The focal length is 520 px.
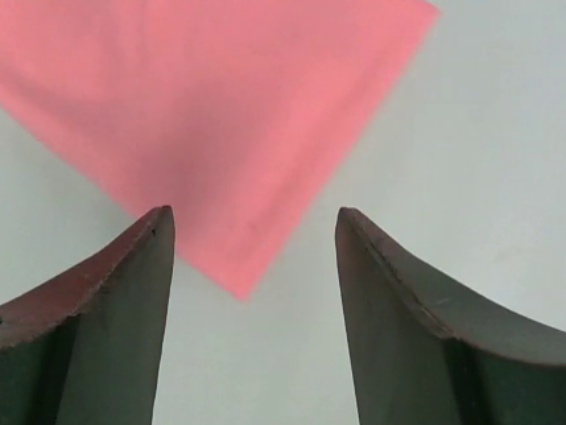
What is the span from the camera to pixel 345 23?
365 mm

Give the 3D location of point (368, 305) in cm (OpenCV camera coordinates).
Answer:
(1.8, 1.9, 11.0)

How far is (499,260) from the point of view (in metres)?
0.393

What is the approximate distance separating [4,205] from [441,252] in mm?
287

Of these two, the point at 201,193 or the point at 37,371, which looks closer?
the point at 37,371

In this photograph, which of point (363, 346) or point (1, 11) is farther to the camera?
point (1, 11)

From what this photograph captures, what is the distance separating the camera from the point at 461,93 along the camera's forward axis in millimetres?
406

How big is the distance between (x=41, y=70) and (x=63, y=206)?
0.263ft

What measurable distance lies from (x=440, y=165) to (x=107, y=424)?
0.339 metres

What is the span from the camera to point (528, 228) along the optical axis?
407mm

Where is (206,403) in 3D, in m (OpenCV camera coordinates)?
(-0.044, 0.111, 0.305)

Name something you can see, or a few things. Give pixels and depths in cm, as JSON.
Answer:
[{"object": "shirt", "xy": [168, 67], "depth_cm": 31.8}]

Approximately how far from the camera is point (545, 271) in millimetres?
406

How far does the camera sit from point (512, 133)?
0.417 m

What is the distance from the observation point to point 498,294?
38.8cm

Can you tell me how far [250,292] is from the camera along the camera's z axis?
1.045 feet

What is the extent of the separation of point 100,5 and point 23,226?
14.1 centimetres
